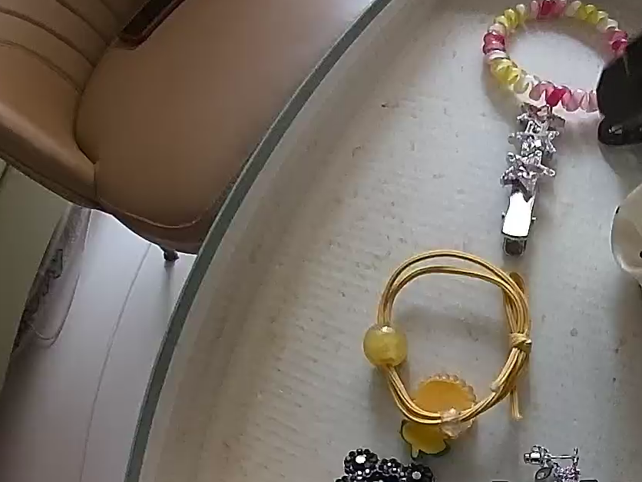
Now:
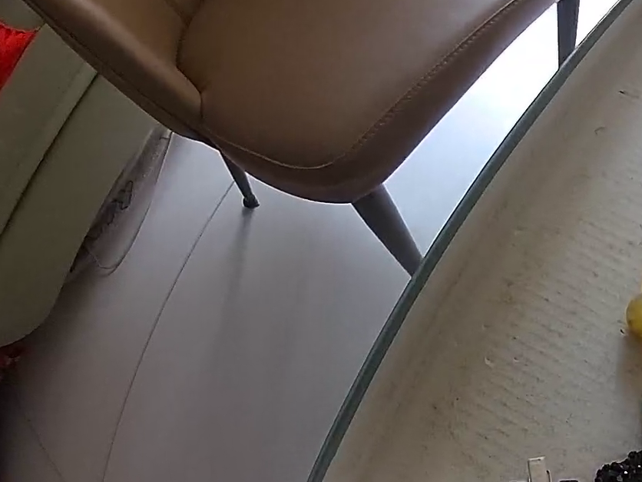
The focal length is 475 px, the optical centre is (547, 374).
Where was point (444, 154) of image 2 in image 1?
hidden
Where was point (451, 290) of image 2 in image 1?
[224, 334]
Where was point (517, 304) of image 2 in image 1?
[279, 337]
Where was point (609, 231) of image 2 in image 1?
[357, 249]
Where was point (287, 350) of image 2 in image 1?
hidden
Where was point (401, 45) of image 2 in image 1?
[255, 91]
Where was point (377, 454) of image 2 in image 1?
out of view
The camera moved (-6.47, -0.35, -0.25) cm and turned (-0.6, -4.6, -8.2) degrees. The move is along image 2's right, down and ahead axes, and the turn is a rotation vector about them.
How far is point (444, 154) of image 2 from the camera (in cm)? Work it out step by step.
Match in image 1: hidden, so can't triangulate
Depth by eye ≈ 76.1 cm
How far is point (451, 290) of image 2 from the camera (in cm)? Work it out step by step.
Match in image 1: (224, 334)
Lens distortion: too large to triangulate
Depth by eye ≈ 14.2 cm
